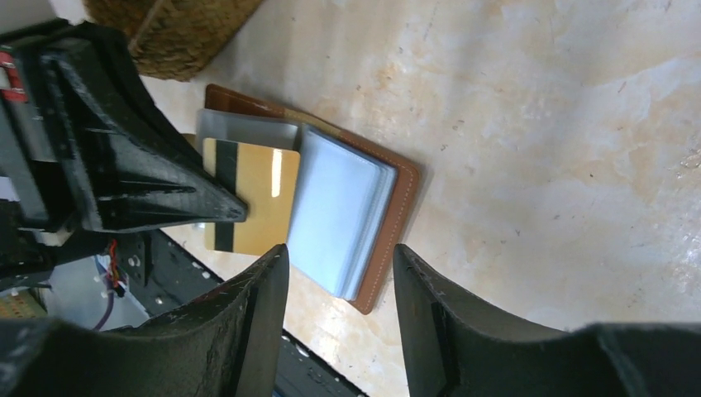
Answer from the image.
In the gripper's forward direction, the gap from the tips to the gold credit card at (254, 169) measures 7.1cm.
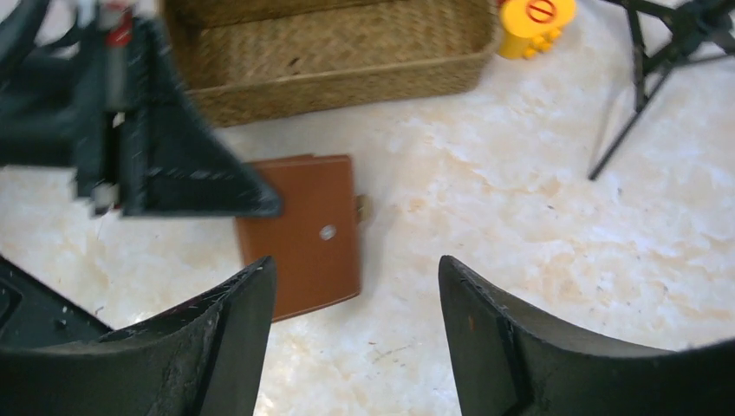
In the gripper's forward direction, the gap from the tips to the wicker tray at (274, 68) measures 23.1cm.
